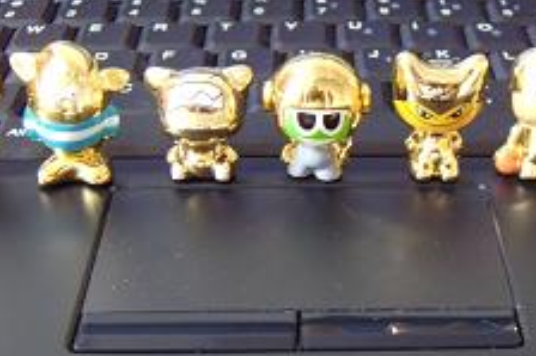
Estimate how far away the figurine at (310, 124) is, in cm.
22.1
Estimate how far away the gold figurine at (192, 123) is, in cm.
22.1
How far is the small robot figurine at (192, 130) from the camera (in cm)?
22.1
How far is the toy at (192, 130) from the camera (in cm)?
22.1
